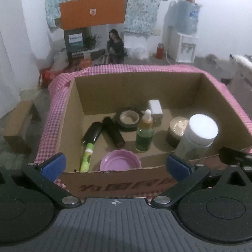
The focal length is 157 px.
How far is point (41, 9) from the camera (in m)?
1.12
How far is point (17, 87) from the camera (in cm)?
126.4
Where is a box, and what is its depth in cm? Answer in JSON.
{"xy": [157, 185], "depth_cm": 21.7}
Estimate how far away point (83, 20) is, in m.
0.86
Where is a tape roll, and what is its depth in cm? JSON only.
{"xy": [129, 118], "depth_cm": 36.0}
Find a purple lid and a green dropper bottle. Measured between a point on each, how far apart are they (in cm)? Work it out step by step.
Purple lid: pixel (119, 163), depth ≈ 27.6 cm
Green dropper bottle: pixel (144, 131), depth ≈ 26.1 cm
Gap across the image ≈ 7.2 cm
Depth gap = 27.6 - 26.1 = 1.5 cm
Straight-line distance = √(gap across the image² + depth gap²) = √(7.2² + 1.5²) = 7.4 cm
